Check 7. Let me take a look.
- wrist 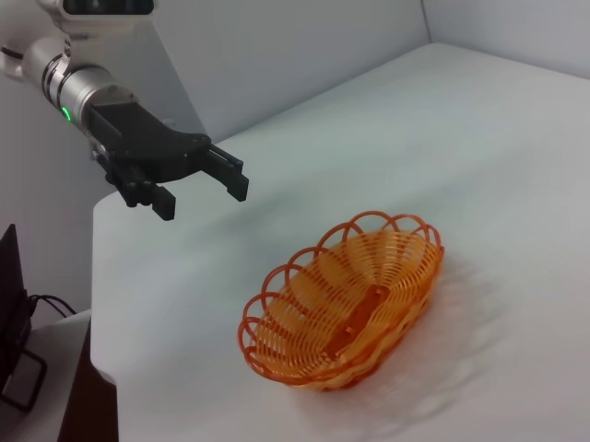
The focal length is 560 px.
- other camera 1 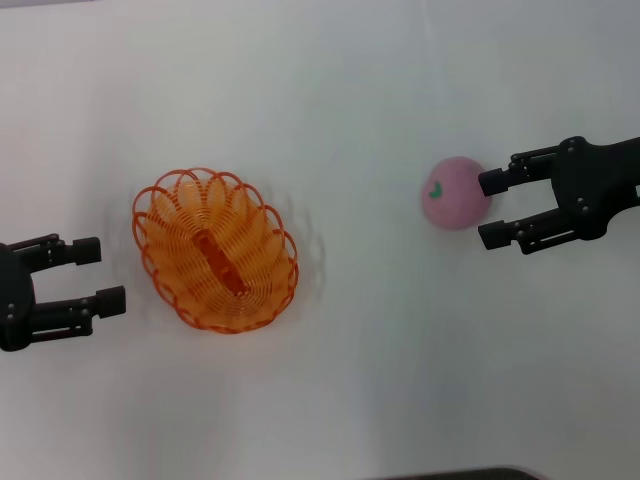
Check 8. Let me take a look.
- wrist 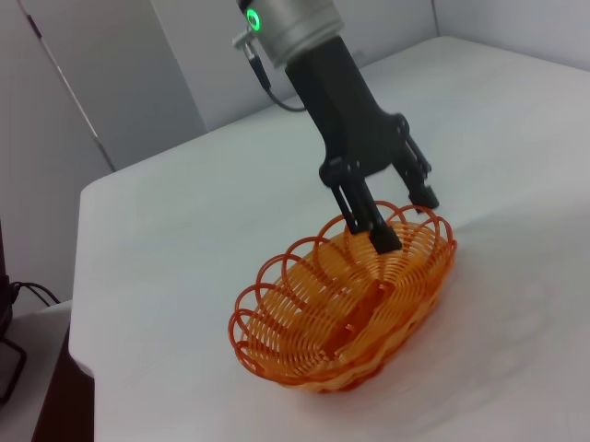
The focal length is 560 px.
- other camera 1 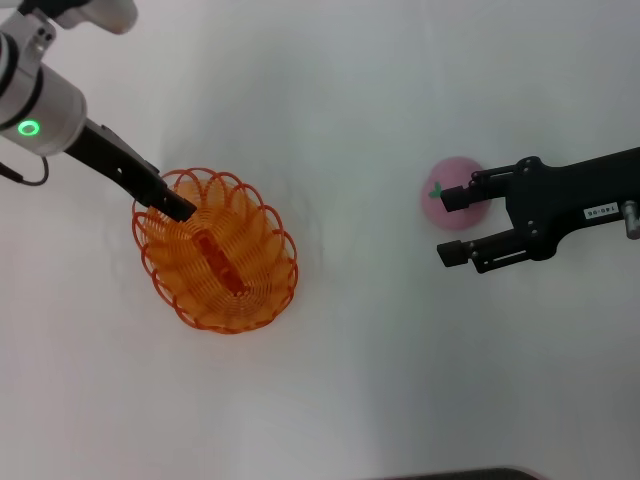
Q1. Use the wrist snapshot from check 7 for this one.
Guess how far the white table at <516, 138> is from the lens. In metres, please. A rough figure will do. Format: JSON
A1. {"result_m": 0.57}

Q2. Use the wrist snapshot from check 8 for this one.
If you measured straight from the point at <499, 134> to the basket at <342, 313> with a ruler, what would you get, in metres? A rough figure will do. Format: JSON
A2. {"result_m": 0.27}

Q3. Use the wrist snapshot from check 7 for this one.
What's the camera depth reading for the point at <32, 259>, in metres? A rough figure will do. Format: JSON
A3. {"result_m": 1.23}

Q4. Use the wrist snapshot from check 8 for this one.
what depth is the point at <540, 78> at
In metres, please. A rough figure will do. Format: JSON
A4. {"result_m": 0.64}

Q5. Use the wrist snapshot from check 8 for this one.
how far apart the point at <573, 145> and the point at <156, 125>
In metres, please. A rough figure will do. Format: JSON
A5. {"result_m": 0.81}

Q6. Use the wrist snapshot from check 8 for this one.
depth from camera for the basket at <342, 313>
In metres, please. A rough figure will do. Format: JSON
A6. {"result_m": 0.41}

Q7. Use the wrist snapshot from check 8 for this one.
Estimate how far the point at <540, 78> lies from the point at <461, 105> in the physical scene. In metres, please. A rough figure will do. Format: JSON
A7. {"result_m": 0.09}

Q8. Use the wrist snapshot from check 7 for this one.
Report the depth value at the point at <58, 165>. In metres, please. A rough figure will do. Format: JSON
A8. {"result_m": 1.16}

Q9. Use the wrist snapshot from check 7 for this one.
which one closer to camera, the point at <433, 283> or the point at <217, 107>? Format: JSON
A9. {"result": "point at <433, 283>"}

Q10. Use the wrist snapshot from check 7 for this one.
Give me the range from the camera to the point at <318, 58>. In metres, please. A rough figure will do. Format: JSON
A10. {"result_m": 0.88}

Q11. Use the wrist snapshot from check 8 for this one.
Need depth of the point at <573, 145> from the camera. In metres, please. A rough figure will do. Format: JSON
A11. {"result_m": 0.50}

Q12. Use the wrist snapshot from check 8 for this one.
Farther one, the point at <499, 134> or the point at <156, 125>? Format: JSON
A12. {"result": "point at <156, 125>"}

